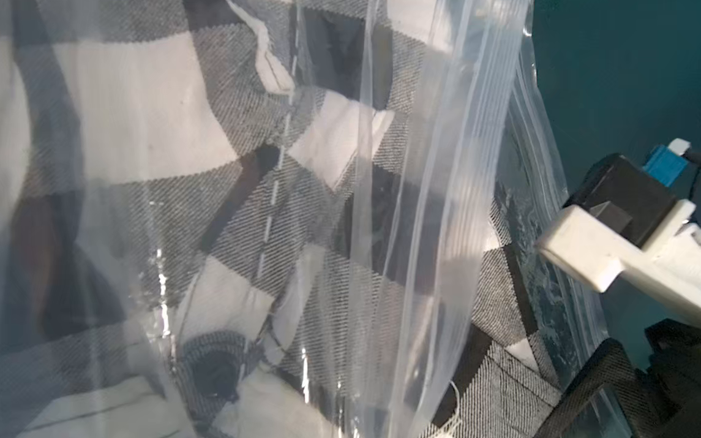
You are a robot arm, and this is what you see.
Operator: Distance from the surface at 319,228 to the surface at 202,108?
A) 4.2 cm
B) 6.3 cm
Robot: B
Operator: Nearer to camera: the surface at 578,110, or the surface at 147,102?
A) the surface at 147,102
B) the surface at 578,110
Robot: A
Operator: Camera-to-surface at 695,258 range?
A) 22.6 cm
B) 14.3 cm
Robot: B
